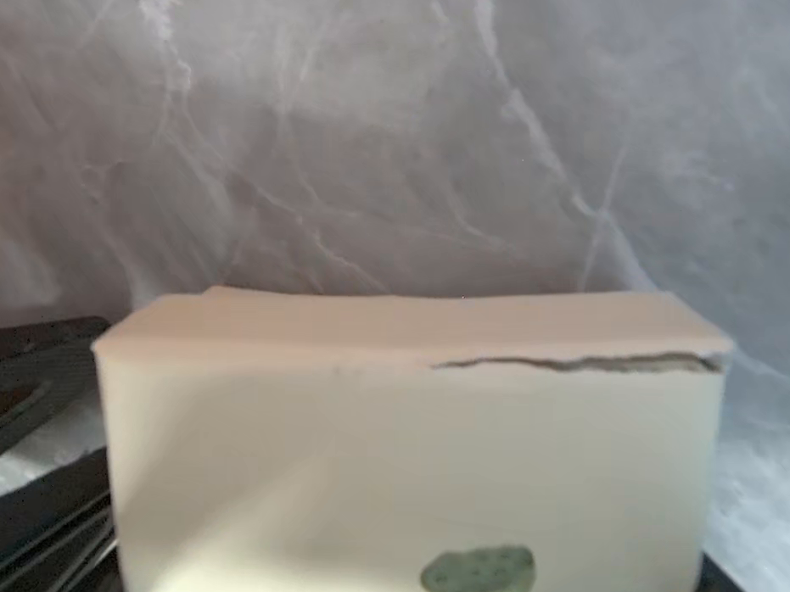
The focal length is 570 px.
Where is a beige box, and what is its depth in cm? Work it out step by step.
Position in the image: (412, 484)
Edge pixels: (117, 529), (703, 529)
Apparent span = 703 - 117 = 586 px
Real span ≈ 8.3 cm
Distance from the camera = focal length · real span / apparent span = 570 · 8.3 / 586 = 8.1 cm
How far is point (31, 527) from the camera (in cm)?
7.7
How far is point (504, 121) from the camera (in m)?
0.11
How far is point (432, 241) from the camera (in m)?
0.11
